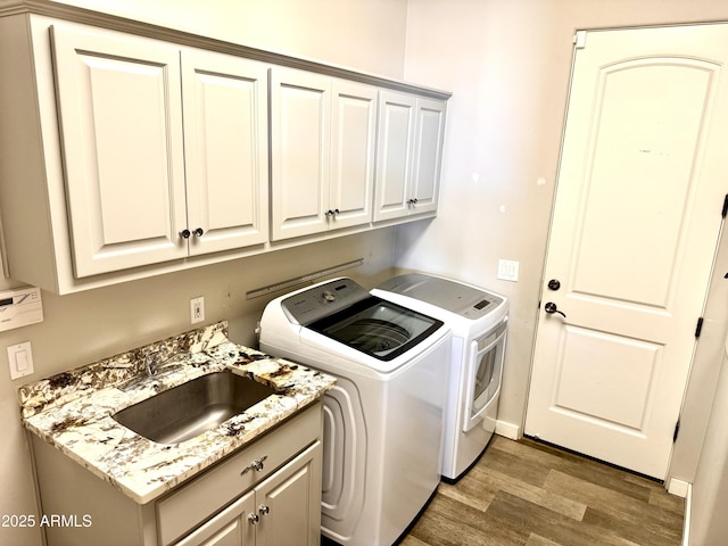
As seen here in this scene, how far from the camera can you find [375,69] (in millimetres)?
2799

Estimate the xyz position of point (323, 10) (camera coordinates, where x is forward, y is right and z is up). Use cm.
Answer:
(236, -20, 129)

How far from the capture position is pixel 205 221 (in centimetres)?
159

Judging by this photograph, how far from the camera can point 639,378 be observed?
2.65 m

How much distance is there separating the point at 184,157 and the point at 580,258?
85.2 inches

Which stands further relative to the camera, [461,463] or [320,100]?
[461,463]

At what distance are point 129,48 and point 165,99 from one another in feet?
0.51

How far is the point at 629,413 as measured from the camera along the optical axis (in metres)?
2.71

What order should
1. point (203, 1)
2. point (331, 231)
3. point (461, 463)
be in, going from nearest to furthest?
1. point (203, 1)
2. point (331, 231)
3. point (461, 463)

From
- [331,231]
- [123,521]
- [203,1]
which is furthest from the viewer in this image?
[331,231]

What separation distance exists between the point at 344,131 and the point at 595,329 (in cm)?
180

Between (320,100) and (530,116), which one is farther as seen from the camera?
(530,116)

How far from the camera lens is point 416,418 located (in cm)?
216

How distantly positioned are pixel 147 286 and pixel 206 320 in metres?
0.34

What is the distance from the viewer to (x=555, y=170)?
2.68 m

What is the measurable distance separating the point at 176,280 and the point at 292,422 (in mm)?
726

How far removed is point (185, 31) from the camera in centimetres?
139

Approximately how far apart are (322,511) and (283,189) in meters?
1.47

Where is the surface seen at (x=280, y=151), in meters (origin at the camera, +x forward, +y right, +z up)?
(1.81, -0.32, 0.46)

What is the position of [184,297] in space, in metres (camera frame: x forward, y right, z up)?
(1.95, -0.73, -0.10)

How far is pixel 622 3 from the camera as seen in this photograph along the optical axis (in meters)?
2.37

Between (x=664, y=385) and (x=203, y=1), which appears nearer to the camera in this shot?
(x=203, y=1)

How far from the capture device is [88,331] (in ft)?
5.38
